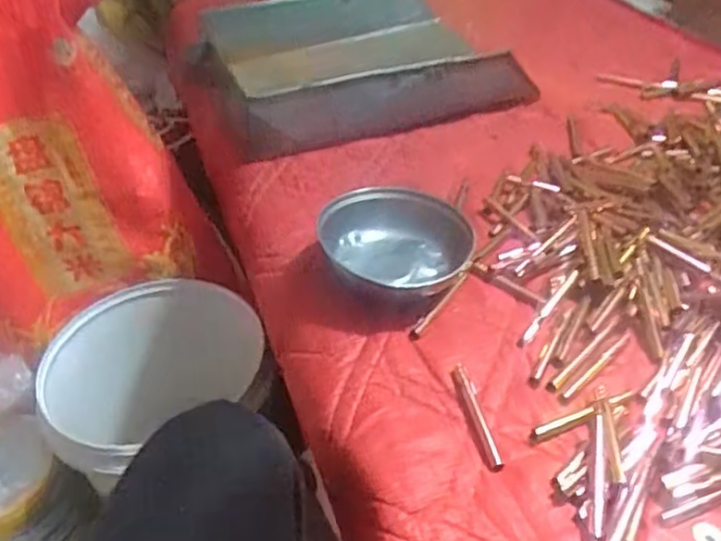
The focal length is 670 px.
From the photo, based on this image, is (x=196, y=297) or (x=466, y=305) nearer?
(x=466, y=305)

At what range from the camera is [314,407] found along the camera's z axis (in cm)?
55.6

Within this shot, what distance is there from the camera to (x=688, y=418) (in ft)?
1.602

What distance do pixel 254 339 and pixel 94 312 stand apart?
21.2cm

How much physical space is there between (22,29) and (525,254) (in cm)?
65.6

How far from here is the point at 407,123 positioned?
2.844 ft

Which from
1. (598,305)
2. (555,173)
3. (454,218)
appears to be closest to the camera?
(598,305)

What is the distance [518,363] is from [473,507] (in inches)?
5.35

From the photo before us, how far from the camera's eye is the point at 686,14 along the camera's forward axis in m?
1.093

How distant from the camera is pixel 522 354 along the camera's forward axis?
1.818 feet

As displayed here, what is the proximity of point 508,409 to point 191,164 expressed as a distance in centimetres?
96.0

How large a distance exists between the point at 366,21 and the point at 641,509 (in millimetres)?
825

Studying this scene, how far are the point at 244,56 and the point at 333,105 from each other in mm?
306

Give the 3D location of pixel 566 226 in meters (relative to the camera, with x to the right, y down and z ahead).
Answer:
(0.196, -0.042, 0.629)

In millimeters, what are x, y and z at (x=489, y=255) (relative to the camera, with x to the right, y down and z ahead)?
(126, -15, 649)

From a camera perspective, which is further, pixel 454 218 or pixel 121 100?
pixel 121 100

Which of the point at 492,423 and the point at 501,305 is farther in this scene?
the point at 501,305

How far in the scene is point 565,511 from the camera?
1.470 ft

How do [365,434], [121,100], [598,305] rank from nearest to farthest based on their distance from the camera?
[365,434]
[598,305]
[121,100]

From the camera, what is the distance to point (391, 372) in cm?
54.5

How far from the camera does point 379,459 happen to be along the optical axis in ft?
1.566

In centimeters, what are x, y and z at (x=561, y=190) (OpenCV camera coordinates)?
(21.5, -8.6, 71.0)

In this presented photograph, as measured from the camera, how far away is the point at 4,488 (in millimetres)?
897
